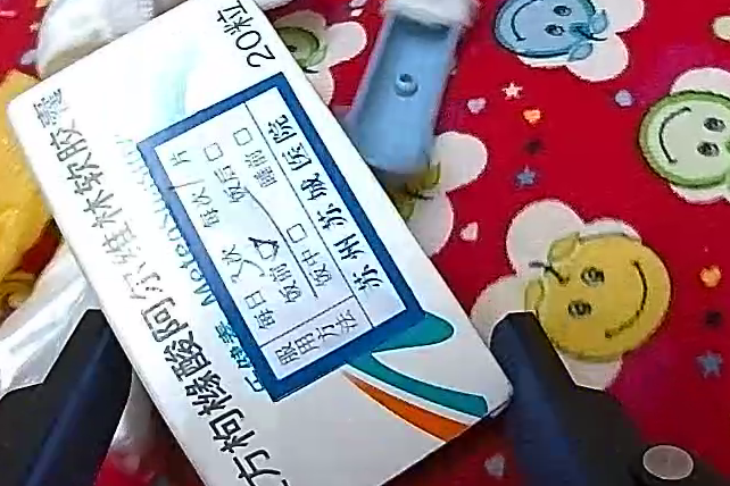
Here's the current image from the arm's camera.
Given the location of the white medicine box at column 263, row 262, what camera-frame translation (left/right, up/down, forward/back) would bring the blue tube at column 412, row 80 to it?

3.0 centimeters left, 3.3 centimeters down, 5.2 centimeters back

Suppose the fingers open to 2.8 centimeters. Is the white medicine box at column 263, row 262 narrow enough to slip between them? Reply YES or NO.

NO

